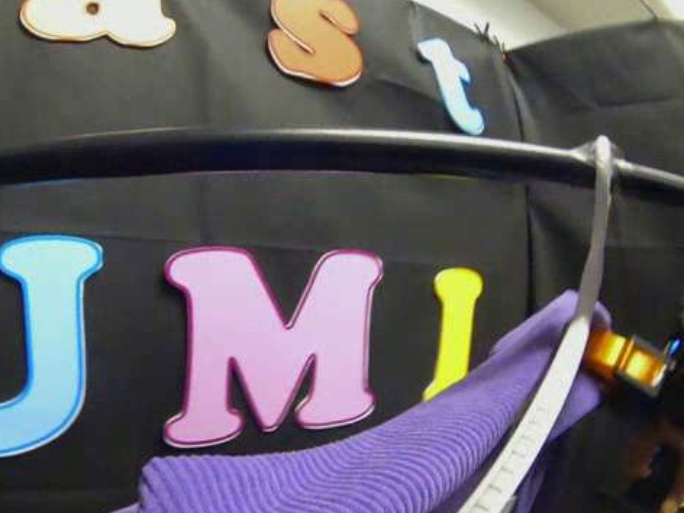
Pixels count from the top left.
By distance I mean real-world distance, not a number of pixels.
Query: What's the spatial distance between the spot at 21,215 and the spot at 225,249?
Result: 0.264 m.
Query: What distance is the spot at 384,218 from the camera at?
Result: 0.771 m.
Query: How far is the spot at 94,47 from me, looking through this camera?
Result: 0.524 m.
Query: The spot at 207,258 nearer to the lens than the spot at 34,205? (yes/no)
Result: No.
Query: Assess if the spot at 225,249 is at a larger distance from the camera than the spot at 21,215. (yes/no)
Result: Yes.
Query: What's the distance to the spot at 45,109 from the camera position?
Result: 0.469 m.
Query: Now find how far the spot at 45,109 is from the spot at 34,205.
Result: 0.150 m.
